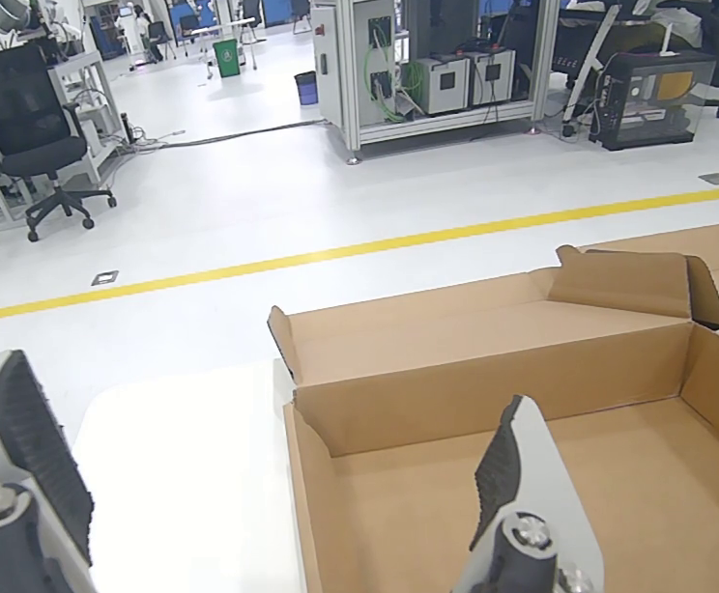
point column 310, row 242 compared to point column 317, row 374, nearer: point column 317, row 374
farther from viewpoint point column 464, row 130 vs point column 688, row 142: point column 464, row 130
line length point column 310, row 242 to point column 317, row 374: 6.4 feet
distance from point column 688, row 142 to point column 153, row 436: 11.1 feet
